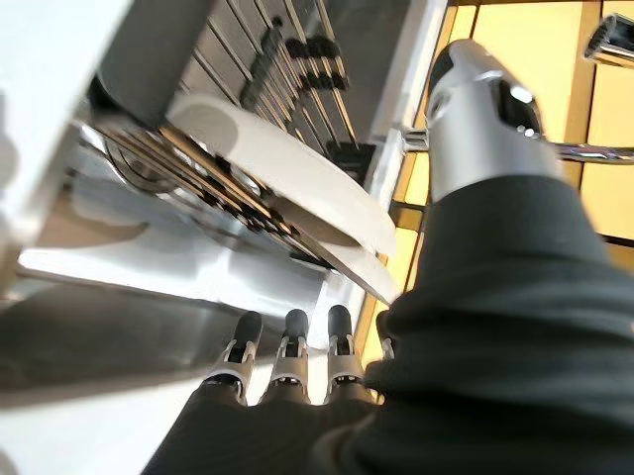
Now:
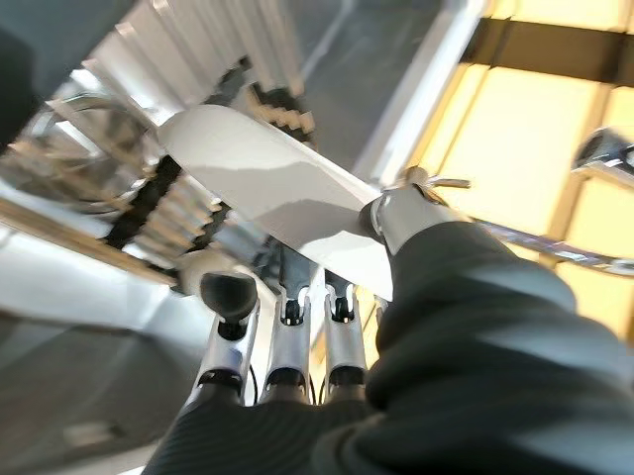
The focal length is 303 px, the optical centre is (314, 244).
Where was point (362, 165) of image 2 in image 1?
[382, 111]
